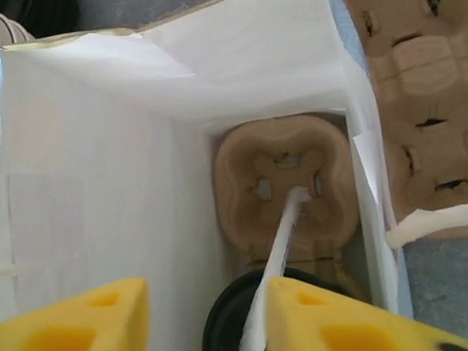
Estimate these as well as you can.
Looking at the image, how far left or right of the fingertips is the brown cardboard cup carrier seen at column 465, row 121? Report lengths in cm. Count left as positive. -17.6
